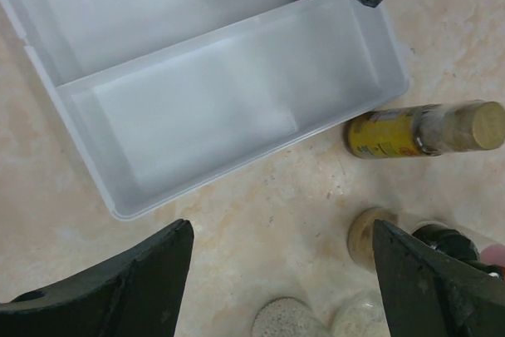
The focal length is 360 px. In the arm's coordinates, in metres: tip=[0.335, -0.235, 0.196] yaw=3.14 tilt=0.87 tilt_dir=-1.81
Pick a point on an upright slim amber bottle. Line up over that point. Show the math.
Upright slim amber bottle: at (421, 130)
Where the gripper would land: (226, 197)
Gap right in the image ≈ 0.117 m
Gap up in the image ≈ 0.052 m
Image right, in the arm's axes = (cos(yaw), sin(yaw)) = (cos(3.14), sin(3.14)) = (-1.000, 0.002)
Image up, in the arm's axes = (-sin(yaw), cos(yaw)) = (-0.002, -1.000)
Move = gap right × image right + gap up × image up = 0.117 × (-1.000, 0.002) + 0.052 × (-0.002, -1.000) = (-0.117, -0.052) m
New position = tip + move = (0.335, -0.235) + (-0.117, -0.052) = (0.218, -0.287) m
Length of the move = √((-0.117)² + (-0.052)²) = 0.128 m
Lined up already (within 0.02 m)? 0.128 ≥ 0.02, so no
